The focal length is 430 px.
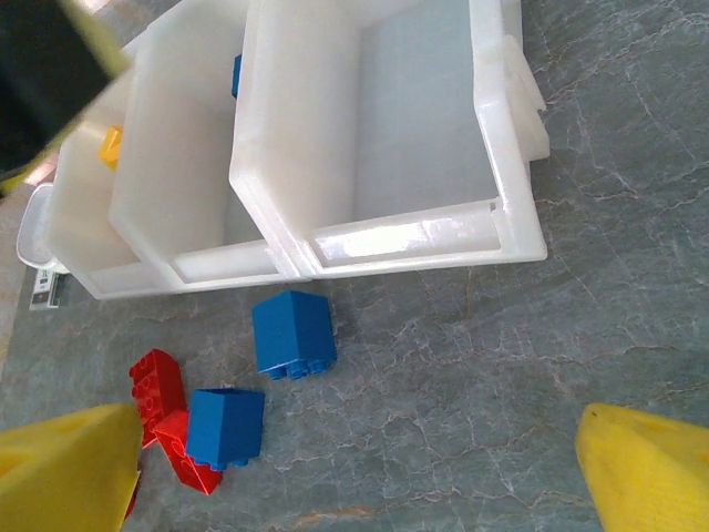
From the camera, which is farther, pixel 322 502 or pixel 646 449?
pixel 322 502

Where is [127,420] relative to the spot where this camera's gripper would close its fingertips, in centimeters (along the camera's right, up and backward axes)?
(-4.7, 0.3, 0.6)

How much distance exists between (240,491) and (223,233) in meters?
0.18

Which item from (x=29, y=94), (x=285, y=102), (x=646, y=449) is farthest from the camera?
(x=285, y=102)

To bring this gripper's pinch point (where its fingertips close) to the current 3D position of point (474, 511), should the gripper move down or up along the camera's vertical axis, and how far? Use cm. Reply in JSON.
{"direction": "down", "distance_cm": 7.4}

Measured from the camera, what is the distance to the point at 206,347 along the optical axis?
318 mm

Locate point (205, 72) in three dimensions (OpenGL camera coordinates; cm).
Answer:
(-11.5, 14.2, -32.1)

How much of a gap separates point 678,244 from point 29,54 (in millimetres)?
245

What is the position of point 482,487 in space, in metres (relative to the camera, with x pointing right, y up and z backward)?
(0.054, -0.098, -0.188)

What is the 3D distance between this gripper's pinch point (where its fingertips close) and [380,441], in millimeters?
140

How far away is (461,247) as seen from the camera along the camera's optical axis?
0.586ft

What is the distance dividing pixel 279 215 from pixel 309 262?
0.03 meters

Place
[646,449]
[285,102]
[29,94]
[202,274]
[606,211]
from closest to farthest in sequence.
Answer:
[646,449] < [29,94] < [606,211] < [285,102] < [202,274]

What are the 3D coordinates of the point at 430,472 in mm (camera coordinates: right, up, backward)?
(34, -99, -202)

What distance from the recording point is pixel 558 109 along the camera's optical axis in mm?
201

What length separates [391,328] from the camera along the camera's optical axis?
23.0cm

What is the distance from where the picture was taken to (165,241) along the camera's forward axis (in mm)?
284

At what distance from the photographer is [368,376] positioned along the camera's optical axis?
0.763 feet

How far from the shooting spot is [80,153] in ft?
1.18

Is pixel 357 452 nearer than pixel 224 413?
Yes

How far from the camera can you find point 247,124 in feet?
0.68

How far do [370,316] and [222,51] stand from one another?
8.57 inches

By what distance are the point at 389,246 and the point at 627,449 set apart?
129 mm

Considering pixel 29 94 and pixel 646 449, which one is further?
pixel 29 94

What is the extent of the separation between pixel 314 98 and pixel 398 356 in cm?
14.6

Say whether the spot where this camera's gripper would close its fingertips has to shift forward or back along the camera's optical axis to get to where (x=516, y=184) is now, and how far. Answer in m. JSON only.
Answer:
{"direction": "forward", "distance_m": 0.056}

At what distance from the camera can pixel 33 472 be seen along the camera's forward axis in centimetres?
6.4
